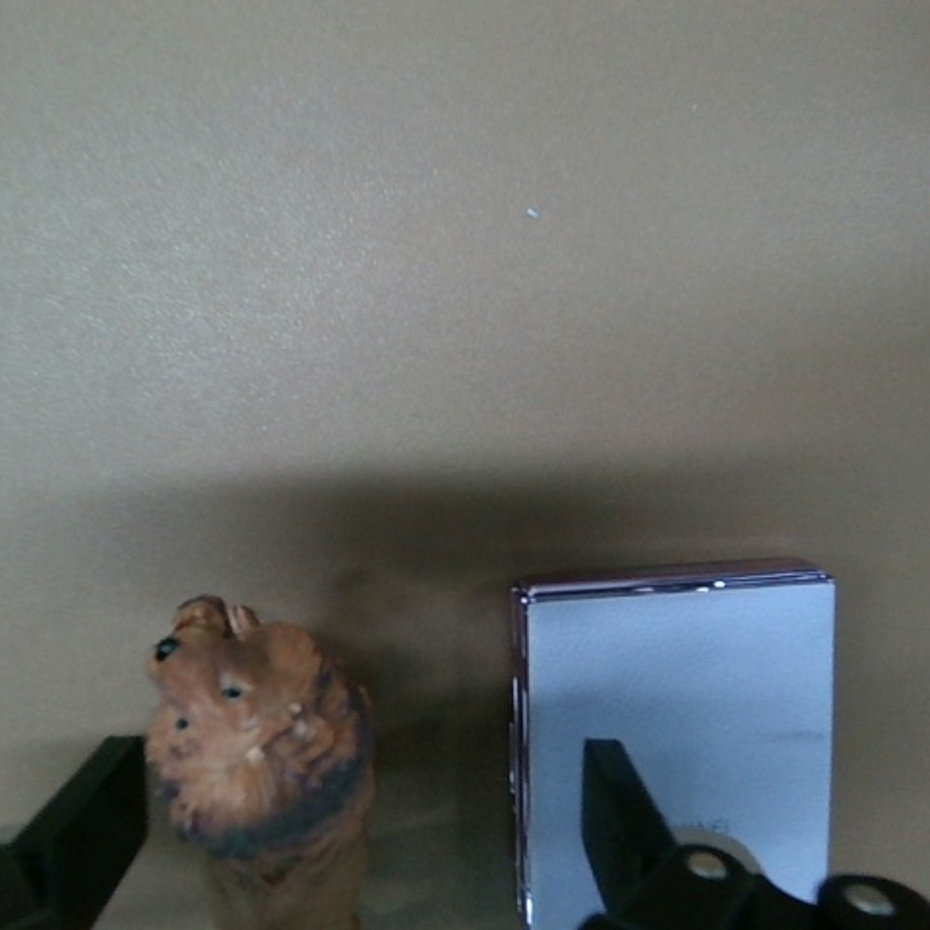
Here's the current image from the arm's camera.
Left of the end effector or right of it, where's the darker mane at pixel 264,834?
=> left
